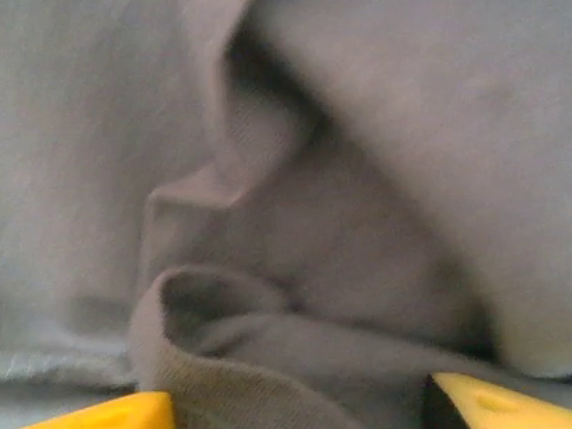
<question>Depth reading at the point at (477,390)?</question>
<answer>8.4 cm</answer>
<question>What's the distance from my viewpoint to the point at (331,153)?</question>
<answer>9.8 cm</answer>
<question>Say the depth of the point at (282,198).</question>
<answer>10.0 cm</answer>
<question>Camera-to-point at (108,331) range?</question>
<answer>11.5 cm</answer>
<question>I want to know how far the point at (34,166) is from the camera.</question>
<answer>11.0 cm</answer>
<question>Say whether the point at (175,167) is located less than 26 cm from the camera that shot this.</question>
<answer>yes</answer>
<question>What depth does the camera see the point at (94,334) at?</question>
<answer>11.6 cm</answer>
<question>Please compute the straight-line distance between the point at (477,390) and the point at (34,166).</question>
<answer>9.1 cm</answer>
